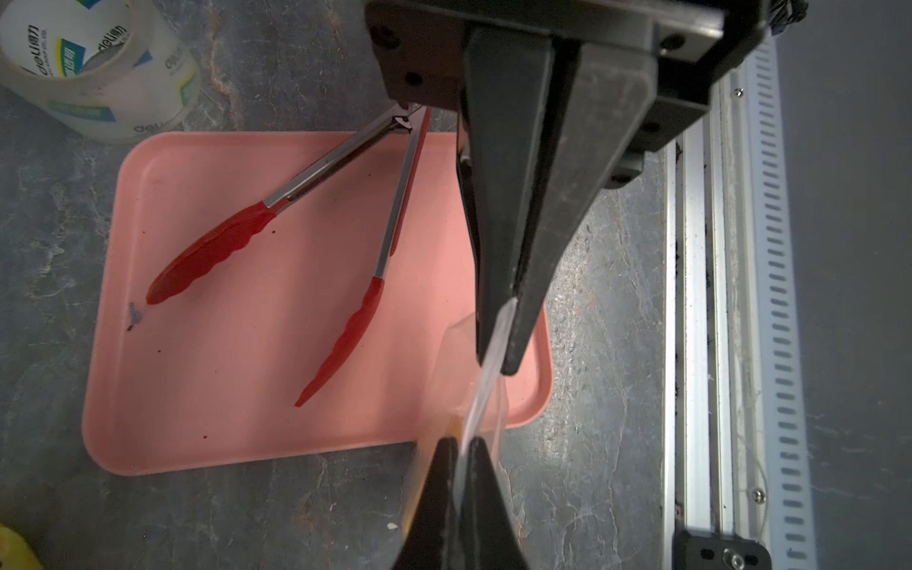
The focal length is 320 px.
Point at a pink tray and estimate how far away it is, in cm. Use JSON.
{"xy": [197, 376], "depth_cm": 21.7}
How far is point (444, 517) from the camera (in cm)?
6.6
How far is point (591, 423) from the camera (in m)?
0.247
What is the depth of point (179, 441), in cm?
20.8
